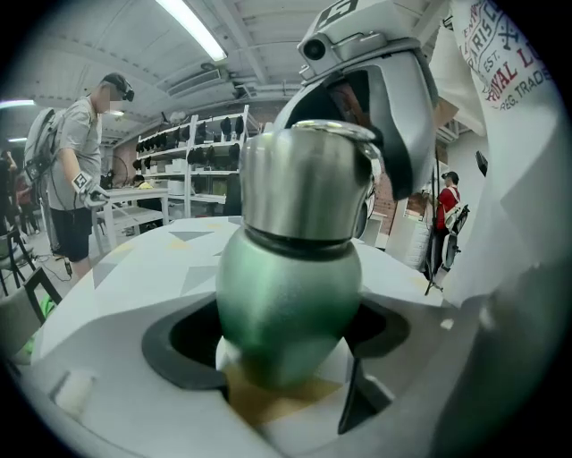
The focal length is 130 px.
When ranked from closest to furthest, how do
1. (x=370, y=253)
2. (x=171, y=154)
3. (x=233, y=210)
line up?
(x=370, y=253) → (x=233, y=210) → (x=171, y=154)

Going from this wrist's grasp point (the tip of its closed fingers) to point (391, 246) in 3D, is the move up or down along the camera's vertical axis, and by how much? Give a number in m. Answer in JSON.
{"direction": "down", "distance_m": 0.315}

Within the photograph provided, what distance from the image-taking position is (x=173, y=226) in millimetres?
314

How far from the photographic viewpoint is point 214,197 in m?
2.020

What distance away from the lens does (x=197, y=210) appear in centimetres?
232.4

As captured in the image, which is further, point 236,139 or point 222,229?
point 236,139

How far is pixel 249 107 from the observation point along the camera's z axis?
2059 mm

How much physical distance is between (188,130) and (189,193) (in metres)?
1.091

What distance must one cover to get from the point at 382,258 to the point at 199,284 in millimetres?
367

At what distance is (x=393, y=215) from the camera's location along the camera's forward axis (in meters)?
2.051

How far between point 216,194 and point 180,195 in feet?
2.289

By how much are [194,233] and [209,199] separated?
6.176 feet

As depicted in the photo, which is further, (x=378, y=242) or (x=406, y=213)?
(x=378, y=242)

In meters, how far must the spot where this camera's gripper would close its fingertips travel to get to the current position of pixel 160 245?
0.265

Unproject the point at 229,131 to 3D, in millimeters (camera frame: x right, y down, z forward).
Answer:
(-751, -1366, 1621)

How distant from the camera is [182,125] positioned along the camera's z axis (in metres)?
1.682

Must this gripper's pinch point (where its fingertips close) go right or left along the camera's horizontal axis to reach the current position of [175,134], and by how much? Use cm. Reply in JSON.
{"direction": "left", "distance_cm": 186.7}

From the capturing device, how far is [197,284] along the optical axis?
145 mm

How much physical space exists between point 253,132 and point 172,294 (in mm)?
2658

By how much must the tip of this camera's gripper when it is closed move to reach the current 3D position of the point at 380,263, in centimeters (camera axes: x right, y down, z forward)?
(20.9, 2.9, 14.1)

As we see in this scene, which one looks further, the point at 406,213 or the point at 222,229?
the point at 406,213

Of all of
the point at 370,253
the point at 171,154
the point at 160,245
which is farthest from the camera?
the point at 171,154

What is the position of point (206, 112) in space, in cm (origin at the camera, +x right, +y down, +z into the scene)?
(-164.7, -248.5, 216.7)

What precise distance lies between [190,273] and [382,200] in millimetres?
2710

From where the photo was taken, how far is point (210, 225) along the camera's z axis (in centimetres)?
35.8

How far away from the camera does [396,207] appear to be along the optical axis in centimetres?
200.2

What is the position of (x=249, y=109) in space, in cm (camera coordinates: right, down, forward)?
(-61.1, -224.7, 207.0)
